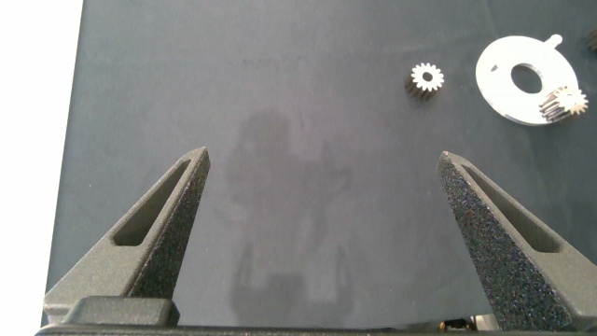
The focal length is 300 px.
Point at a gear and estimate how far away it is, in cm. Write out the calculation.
Location: (425, 78)
Endpoints: (415, 96), (434, 65)
Size in pixels = √((434 - 415)² + (96 - 65)²) = 36 px
True size ≈ 4.6 cm
Depth = focal length · true size / size in pixels = 300 · 4.6 / 36 = 38.3 cm
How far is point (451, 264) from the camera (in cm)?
35.0
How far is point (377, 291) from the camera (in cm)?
33.8
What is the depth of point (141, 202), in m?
0.09
